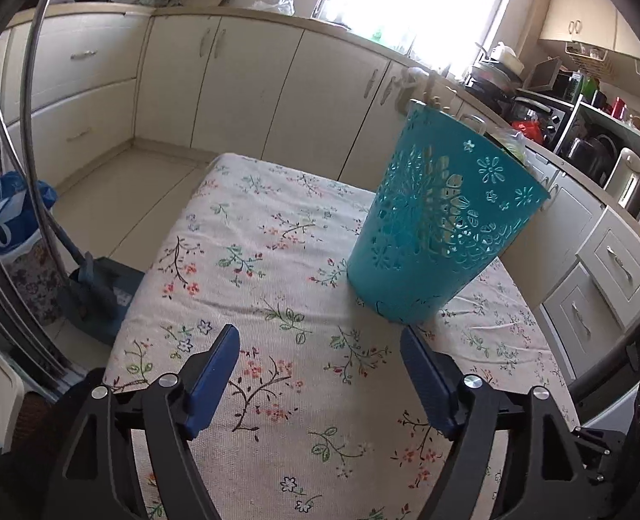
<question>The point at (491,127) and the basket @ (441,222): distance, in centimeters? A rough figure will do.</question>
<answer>About 124 cm apart.</answer>
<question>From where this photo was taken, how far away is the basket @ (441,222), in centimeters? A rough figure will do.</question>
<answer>Somewhere near 15 cm.</answer>
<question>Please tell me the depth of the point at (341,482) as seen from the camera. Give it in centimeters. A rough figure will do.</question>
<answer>Around 10 cm.</answer>
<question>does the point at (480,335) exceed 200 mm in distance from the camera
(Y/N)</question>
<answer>Y.</answer>
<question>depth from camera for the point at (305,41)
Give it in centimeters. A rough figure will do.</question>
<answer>Around 78 cm.</answer>
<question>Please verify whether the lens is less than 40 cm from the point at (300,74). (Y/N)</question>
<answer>N.</answer>
